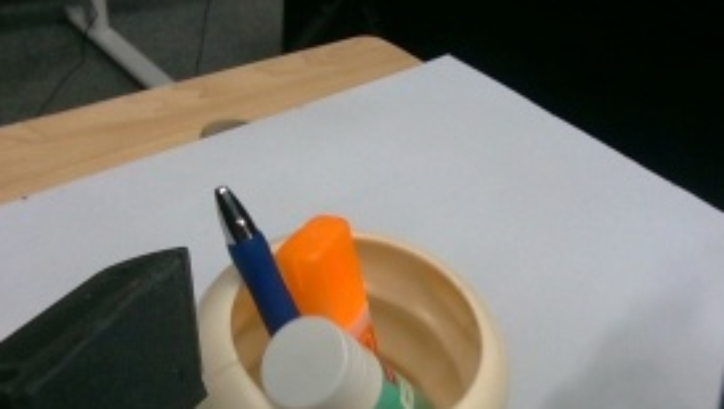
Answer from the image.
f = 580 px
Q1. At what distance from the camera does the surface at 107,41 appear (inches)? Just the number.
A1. 65

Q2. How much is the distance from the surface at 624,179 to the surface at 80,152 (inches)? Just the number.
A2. 16

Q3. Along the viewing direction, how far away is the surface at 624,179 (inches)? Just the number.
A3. 18

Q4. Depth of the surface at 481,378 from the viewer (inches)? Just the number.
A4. 7

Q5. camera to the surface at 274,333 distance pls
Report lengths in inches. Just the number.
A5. 7

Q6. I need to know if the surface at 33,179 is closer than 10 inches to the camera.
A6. no

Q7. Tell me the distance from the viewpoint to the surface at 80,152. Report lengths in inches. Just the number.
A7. 16

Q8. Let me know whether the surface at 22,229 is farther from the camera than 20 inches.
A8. no

